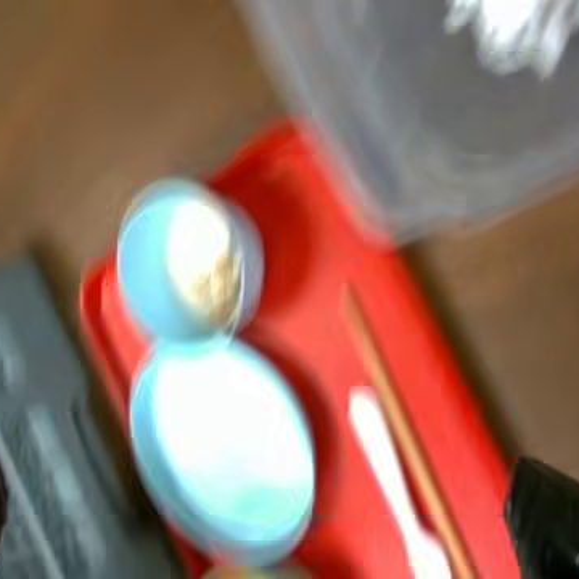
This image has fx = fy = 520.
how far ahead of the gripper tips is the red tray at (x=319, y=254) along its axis About 26.8 centimeters.
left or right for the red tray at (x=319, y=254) Right.
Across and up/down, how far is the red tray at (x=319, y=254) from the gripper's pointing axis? 4.2 centimeters to the right, 5.8 centimeters down.
